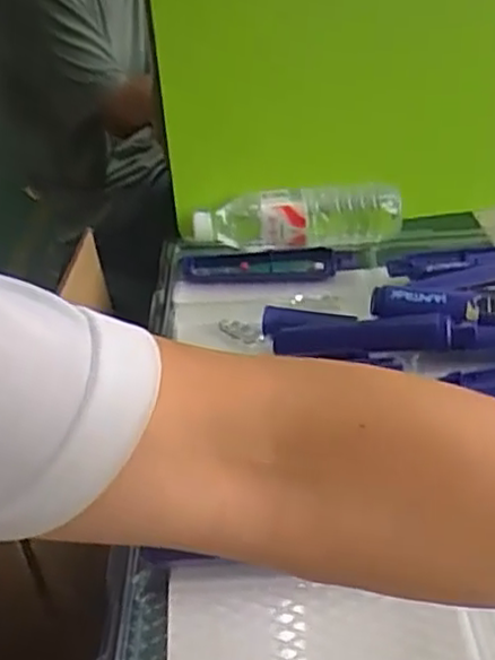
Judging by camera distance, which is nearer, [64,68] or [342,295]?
[342,295]

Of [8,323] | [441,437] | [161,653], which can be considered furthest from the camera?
[161,653]

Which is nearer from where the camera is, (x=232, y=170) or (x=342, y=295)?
(x=342, y=295)

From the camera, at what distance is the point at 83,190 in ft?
4.80

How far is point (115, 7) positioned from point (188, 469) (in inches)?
49.65

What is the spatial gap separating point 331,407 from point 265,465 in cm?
3.2

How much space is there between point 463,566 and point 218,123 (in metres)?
0.68

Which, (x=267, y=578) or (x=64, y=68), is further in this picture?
(x=64, y=68)

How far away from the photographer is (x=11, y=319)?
245 mm

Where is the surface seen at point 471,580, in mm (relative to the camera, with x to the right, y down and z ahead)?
(87, 97, 289)

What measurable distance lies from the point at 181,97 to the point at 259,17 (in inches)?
10.82

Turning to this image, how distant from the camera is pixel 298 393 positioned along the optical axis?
0.28m

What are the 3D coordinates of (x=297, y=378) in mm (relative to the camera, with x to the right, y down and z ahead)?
(19, 18, 284)

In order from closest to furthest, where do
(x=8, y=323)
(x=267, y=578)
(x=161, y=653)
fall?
(x=8, y=323)
(x=161, y=653)
(x=267, y=578)

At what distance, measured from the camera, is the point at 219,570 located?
46.7 centimetres

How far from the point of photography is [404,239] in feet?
2.66

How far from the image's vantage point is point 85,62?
53.57 inches

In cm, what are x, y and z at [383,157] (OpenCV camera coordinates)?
(15.3, -19.2, 86.2)

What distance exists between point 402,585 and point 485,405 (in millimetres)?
79

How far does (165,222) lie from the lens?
138.6 cm

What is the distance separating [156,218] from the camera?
4.595 ft

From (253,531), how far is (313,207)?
60.3 centimetres

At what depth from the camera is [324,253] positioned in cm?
78.4
